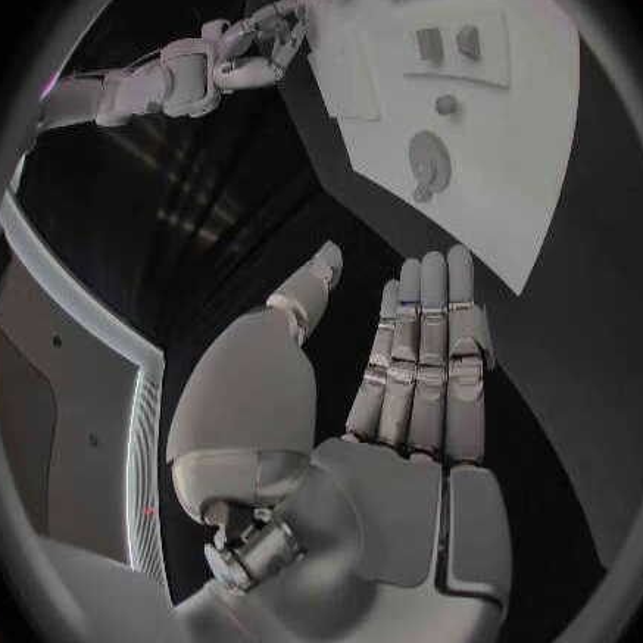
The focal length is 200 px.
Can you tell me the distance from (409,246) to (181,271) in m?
1.01

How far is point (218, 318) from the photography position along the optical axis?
0.97m

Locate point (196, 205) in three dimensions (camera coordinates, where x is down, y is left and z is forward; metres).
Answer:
(-0.386, 0.523, 0.700)

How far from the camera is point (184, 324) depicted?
42.21 inches

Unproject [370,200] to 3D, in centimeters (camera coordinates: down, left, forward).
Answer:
(-19.1, -9.3, 36.5)

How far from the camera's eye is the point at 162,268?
807 millimetres

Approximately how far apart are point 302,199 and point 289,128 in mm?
266

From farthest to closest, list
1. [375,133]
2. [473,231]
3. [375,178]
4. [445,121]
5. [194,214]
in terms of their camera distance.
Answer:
[194,214]
[375,178]
[375,133]
[473,231]
[445,121]

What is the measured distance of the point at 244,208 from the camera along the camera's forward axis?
0.79 m

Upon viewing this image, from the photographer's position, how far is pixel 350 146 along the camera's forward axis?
297 mm

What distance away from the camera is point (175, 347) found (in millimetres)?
1058

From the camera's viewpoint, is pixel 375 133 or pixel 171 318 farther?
pixel 171 318

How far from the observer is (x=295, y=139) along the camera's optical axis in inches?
26.83

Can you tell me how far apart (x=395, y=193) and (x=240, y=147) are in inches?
26.29

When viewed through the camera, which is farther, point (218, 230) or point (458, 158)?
point (218, 230)

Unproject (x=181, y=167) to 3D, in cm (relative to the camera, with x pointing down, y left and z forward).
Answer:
(-46.7, 53.5, 57.5)

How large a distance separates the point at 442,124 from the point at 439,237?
5.24 inches

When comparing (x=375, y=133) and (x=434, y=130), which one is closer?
(x=434, y=130)

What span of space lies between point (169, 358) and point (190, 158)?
0.95 m

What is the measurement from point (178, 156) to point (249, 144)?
0.27 meters

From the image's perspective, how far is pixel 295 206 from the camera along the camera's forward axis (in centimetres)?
86.8

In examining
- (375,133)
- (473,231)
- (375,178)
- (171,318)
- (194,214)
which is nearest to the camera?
(473,231)

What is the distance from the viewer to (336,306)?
650mm
